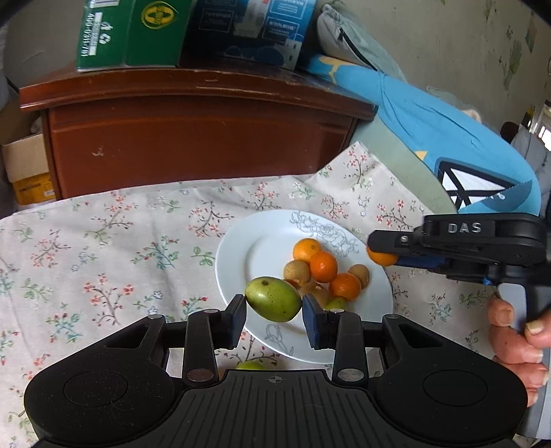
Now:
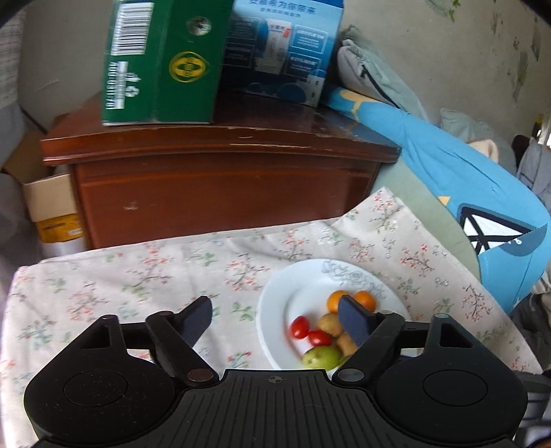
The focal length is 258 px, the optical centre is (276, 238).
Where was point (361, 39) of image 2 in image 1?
[345, 11]
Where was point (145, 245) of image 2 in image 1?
[111, 194]
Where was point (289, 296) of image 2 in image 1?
[252, 243]
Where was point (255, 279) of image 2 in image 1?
[219, 226]
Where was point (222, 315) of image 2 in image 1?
[181, 259]
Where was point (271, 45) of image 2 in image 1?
[251, 10]
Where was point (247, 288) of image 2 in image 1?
[209, 234]
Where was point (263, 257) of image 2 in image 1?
[229, 206]
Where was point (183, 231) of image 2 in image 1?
[149, 180]
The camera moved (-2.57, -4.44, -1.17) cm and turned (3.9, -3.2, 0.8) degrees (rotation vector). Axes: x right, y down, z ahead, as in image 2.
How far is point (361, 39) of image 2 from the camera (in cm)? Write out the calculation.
In image 1: (345, 11)
Lens distortion: too large to triangulate
Depth: about 50.5 cm
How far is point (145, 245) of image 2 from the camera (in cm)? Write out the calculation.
In image 1: (111, 194)
Lens distortion: too large to triangulate
Depth: about 30.7 cm
